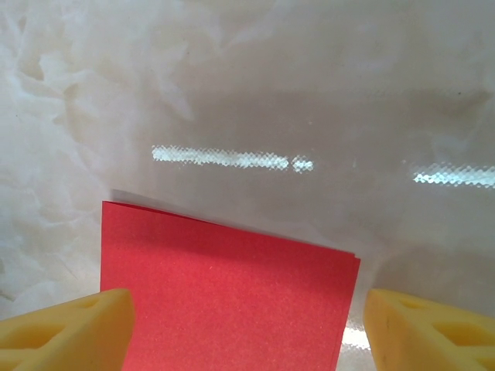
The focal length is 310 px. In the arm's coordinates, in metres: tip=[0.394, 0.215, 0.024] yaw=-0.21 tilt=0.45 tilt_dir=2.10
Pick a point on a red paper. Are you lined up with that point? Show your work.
Red paper: pixel (230, 299)
Where the gripper would land: (262, 284)
Offset right in the picture ≈ -0.013 m
Offset up in the picture ≈ -0.008 m
Picture right, in the arm's axes = (cos(yaw), sin(yaw)) = (cos(-0.21), sin(-0.21)) = (0.978, -0.208)
Picture up, in the arm's axes = (-sin(yaw), cos(yaw)) = (0.208, 0.978)
Move = offset right · picture right + offset up · picture up = -0.013 · (0.978, -0.208) + (-0.008) · (0.208, 0.978) = (-0.014, -0.005) m
Goal = tip + move = (0.394, 0.215) + (-0.014, -0.005) = (0.380, 0.210) m
Length of the move = √((-0.014)² + (-0.005)²) = 0.015 m
Lined up (within 0.02 m)? 0.015 < 0.02, so yes
